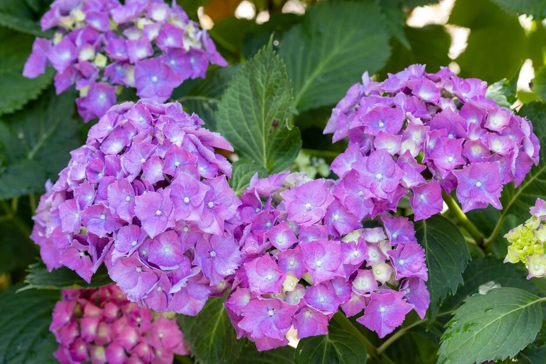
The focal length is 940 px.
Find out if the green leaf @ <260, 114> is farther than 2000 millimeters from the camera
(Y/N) N.
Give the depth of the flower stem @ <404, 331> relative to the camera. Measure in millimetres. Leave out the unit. 778
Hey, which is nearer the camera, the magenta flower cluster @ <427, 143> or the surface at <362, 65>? magenta flower cluster @ <427, 143>
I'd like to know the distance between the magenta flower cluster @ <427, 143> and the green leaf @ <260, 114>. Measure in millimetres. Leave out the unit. 175
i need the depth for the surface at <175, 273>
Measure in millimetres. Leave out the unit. 637
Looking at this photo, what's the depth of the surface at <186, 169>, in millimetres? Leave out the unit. 638
